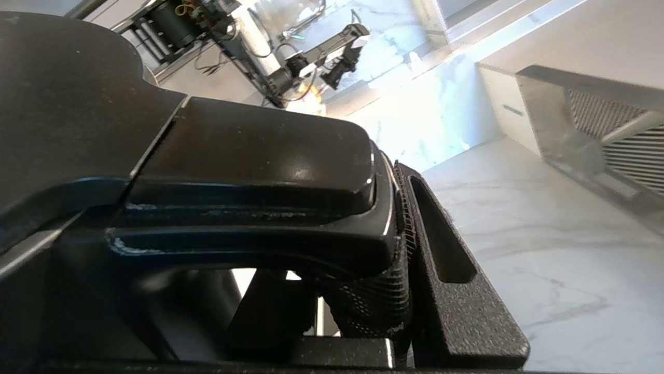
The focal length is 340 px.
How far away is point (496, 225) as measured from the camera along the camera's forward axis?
959 mm

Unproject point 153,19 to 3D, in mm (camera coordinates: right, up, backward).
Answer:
(-556, 521, -1021)

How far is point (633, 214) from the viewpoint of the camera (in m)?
0.744

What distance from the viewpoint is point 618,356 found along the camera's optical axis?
570 millimetres

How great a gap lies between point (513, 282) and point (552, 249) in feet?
0.403

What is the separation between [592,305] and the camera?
653mm

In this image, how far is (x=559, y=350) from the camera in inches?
24.81

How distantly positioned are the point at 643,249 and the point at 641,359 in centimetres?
24.0

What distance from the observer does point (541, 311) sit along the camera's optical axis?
704mm

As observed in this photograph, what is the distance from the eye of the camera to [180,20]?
3.355 ft

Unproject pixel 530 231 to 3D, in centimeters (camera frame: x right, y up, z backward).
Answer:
(51.5, -11.0, -87.5)

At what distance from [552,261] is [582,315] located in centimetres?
15.0

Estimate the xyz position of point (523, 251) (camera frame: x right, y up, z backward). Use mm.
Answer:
(476, -156, -842)

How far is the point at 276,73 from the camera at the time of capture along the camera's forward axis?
118.7 centimetres

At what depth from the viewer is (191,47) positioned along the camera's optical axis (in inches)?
42.34
